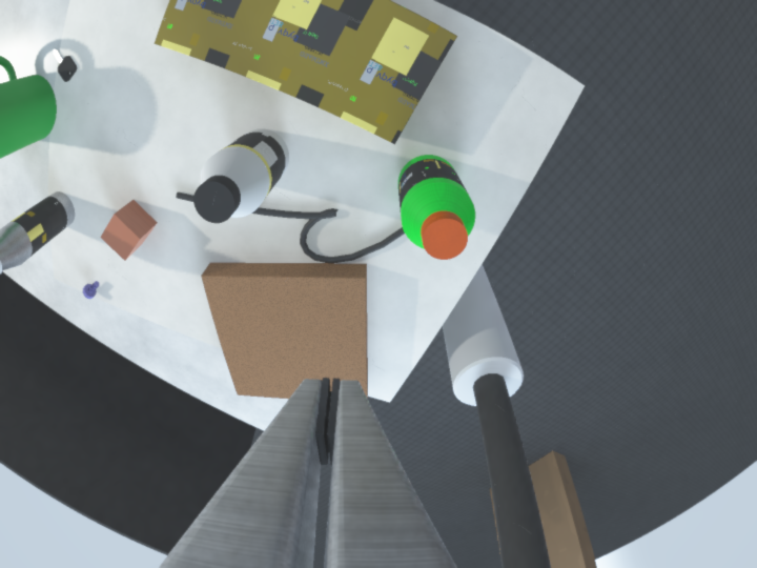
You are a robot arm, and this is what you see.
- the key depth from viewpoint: 10.5 inches
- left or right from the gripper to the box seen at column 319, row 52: left
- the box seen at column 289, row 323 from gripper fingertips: 12.2 inches
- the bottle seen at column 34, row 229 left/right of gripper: left
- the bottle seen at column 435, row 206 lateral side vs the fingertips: right
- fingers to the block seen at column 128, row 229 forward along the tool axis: 9.4 inches
